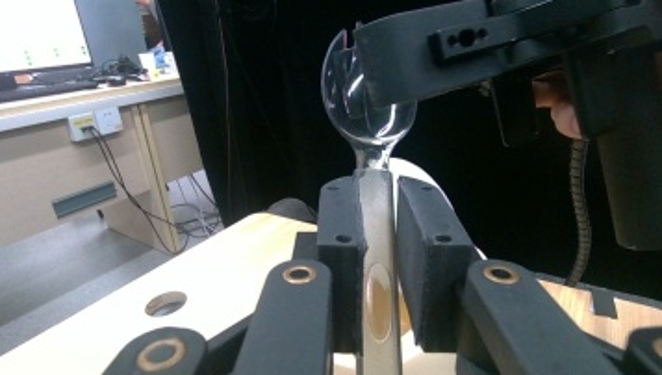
> Pick the farther one: pixel (633, 203) or pixel (262, 320). Answer in JSON.
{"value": "pixel (633, 203)"}
> Calculate the distance from pixel (193, 145) to the spoon at (369, 117). (in feet) Round it. Answer in JSON.
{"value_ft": 6}
> From this vantage point, how far off is pixel (88, 41)? (in feet) Round it. Answer in JSON.
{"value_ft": 5}
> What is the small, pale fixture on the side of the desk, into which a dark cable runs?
It is an electrical power outlet.
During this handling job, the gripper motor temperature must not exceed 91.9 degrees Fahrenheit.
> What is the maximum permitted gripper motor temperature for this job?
The maximum permitted gripper motor temperature is 91.9 degrees Fahrenheit.
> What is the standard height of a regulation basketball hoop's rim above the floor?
The rim of a regulation basketball hoop stands 10 feet, or about 3.05 metres, above the floor.
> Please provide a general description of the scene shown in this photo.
A dark gripper holds a utensil upright by its handle, with the utensil's clear, rounded head at the top. A second dark gripper reaches in from the upper right towards that head. A light wooden table lies below, and a desk with a monitor stands in the background on the left.
> Out of the spoon at (369, 117) and pixel (240, 91), which is closer in? Answer in JSON.
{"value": "spoon at (369, 117)"}
